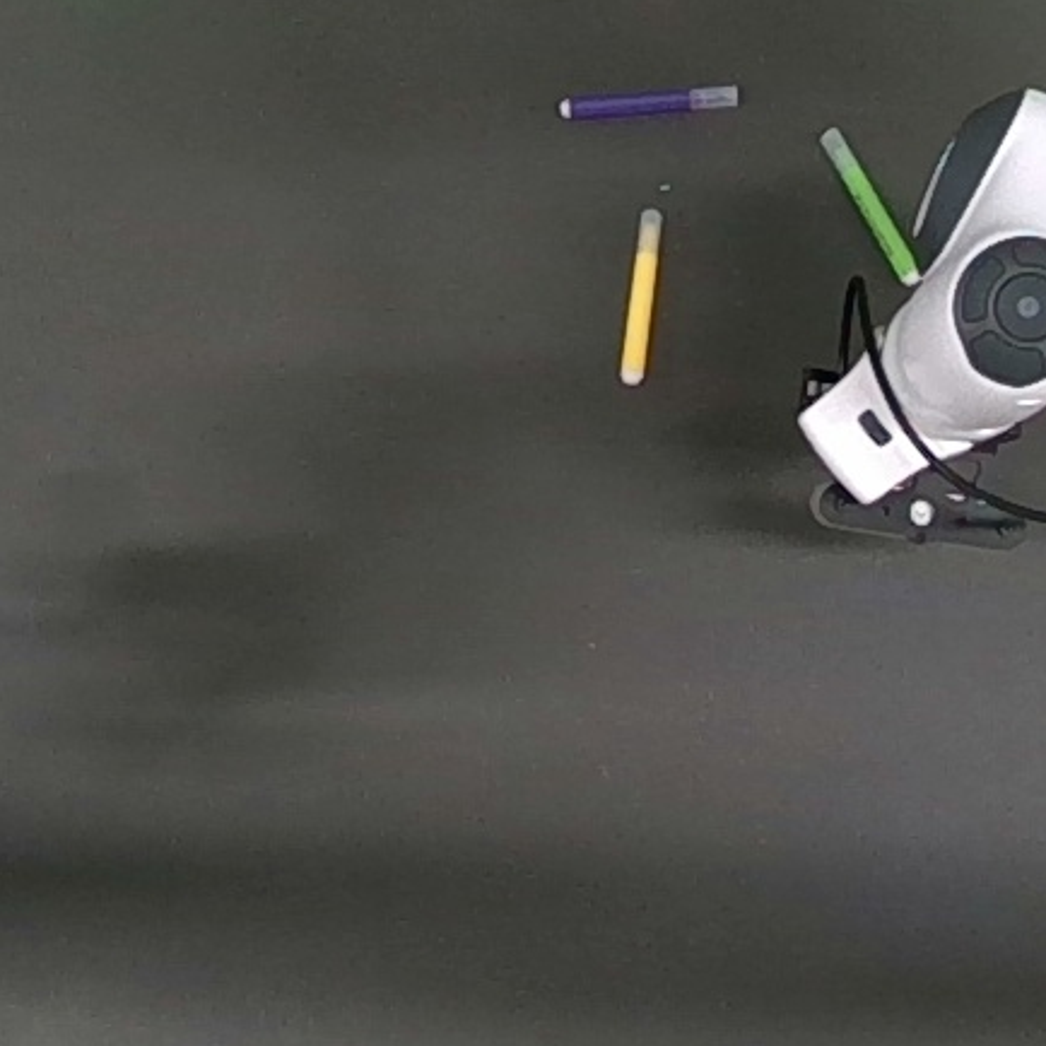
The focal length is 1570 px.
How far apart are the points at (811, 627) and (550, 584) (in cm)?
17.5
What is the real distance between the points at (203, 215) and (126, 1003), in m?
0.541
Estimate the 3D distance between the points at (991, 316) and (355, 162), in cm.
57.7
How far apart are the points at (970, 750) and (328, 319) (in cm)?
52.5
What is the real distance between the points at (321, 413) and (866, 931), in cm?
49.4
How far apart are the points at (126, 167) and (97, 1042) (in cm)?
60.6
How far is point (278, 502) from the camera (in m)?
1.088
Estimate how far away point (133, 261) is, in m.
1.154
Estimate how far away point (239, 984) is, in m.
0.982
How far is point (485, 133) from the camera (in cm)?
117.9
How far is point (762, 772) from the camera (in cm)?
101.1
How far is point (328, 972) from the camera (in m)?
0.982
